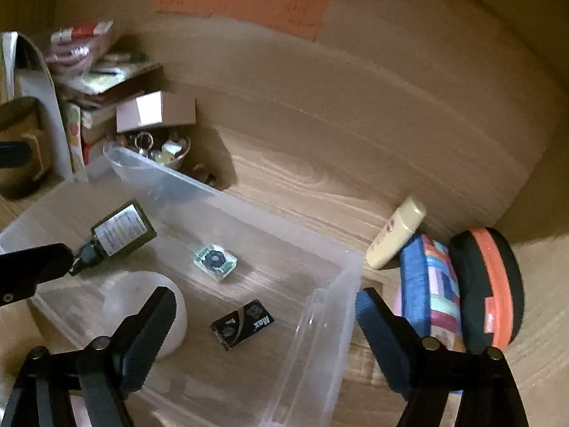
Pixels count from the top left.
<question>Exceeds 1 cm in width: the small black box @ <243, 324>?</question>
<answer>yes</answer>
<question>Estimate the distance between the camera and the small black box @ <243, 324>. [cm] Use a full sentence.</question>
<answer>The small black box @ <243, 324> appears at a camera distance of 19.8 cm.</answer>
